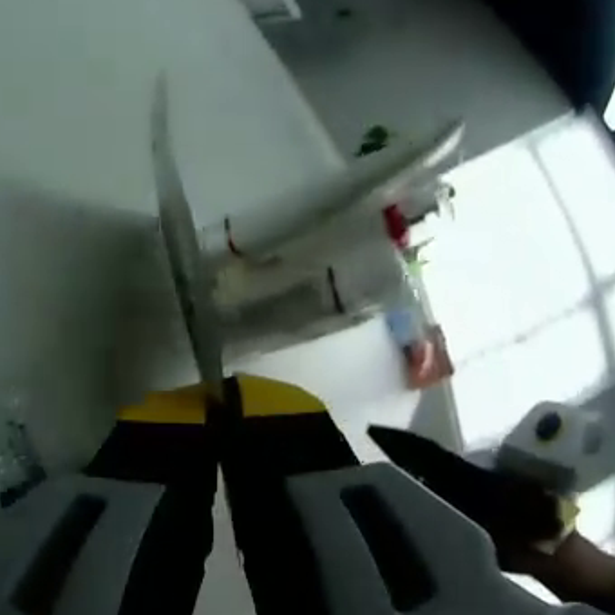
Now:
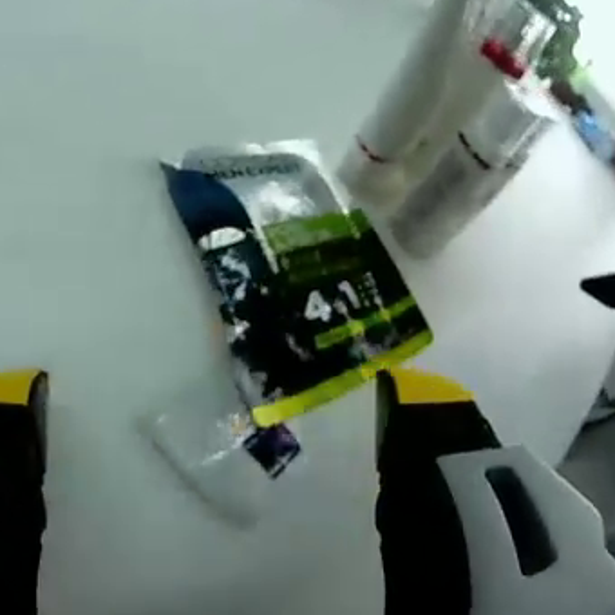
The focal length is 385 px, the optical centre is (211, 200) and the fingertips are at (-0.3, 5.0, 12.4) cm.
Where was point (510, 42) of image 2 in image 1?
[411, 218]
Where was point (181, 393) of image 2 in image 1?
out of view
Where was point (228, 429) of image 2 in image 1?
out of view
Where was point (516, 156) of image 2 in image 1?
[366, 313]
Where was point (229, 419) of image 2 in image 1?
out of view
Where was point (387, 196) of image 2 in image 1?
[217, 285]
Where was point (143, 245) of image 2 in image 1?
out of view
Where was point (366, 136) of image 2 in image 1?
[233, 224]
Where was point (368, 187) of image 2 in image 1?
[209, 269]
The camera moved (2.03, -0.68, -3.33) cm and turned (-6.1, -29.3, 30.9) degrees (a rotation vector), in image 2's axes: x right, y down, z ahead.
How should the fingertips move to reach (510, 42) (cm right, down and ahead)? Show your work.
Match in image 1: (411, 218)
Lens distortion: too large to triangulate
Depth by eye ≈ 16.8 cm
Right of the camera ≈ 18.5 cm
Down from the camera ≈ -9.7 cm
From the fingertips = (right, down, depth) - fingertips = (18.5, -9.7, 16.8) - (-0.3, 5.0, 12.4) = (18.8, -14.7, 4.4) cm
Between the fingers? no
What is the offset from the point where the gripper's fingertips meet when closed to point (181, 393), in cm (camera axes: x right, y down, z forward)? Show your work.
Match in image 1: out of view, so can't triangulate
Depth by eye ≈ 14.6 cm
Right of the camera ≈ -1.2 cm
Down from the camera ≈ 8.0 cm
From the fingertips = (right, down, depth) - fingertips = (-1.2, 8.0, 14.6) - (-0.3, 5.0, 12.4) = (-0.9, 3.0, 2.2) cm
Between the fingers? no
